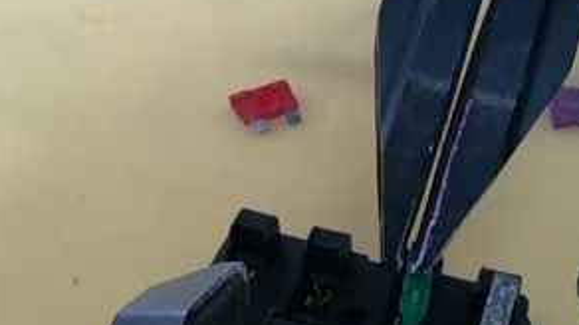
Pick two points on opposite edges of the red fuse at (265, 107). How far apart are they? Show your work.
Physical size ≈ 1.8 cm
Edges: (239, 115), (297, 99)
Apparent size = √((297 − 239)² + (115 − 99)²) = 60 px
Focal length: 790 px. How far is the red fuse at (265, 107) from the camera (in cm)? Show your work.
Depth = focal length × physical size / apparent size = 790 × 1.8 / 60 = 23.7 cm
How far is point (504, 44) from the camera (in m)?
0.132
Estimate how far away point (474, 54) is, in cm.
13.4
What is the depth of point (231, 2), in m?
0.301
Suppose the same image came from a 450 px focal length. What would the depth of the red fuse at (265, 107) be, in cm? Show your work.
Depth = focal length × physical size / apparent size = 450 × 1.8 / 60 = 13.5 cm
